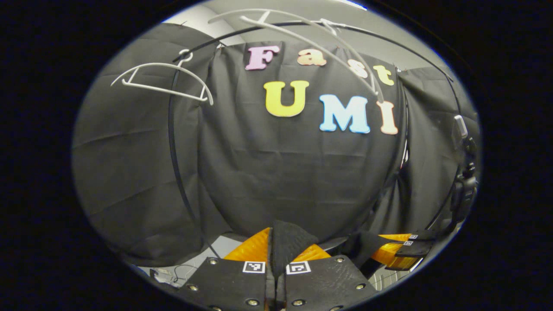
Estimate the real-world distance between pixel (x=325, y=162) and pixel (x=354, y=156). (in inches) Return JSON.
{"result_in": 7.8}
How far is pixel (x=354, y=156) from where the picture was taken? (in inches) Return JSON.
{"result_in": 30.5}
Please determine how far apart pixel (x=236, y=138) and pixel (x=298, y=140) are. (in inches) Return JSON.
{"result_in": 16.1}
